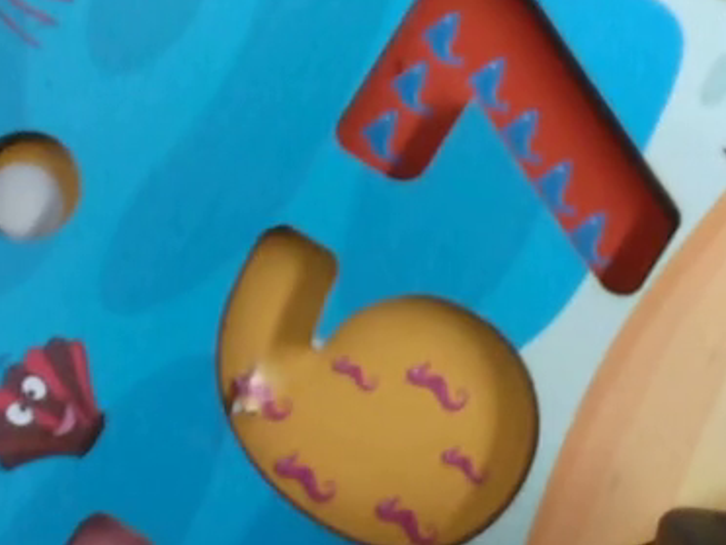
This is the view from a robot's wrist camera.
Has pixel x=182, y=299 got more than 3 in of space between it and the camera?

Yes.

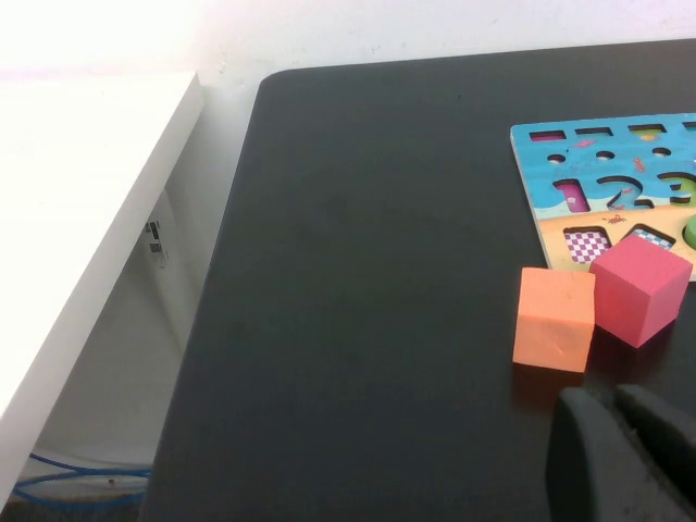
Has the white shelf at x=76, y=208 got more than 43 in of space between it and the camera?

No.

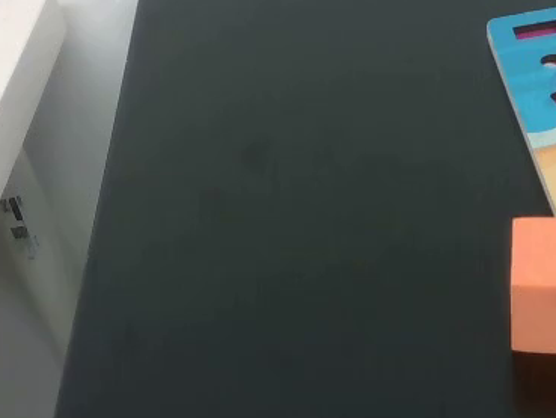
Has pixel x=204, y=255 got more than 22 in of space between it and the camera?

No.

